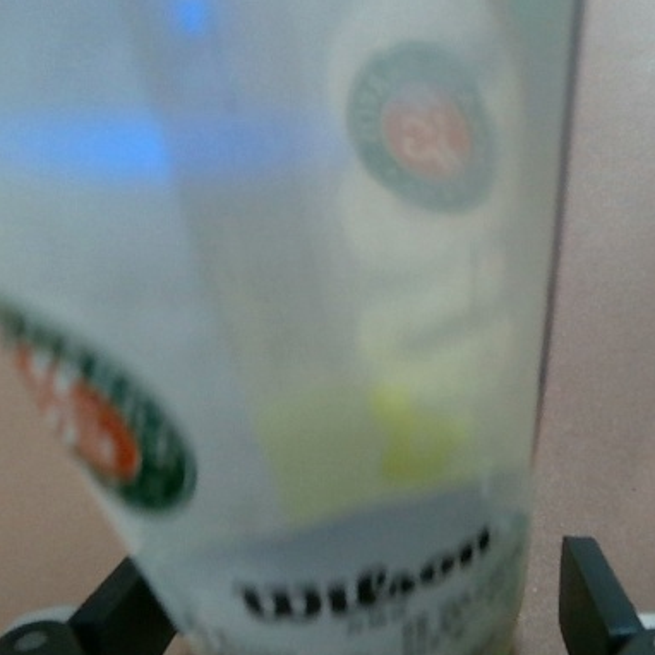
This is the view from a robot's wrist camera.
How far off are the gripper fingertips from the can at (342, 340)? (Unit: m) Use a full sentence.

The straight-line distance between the gripper tips and the can at (342, 340) is 0.099 m.

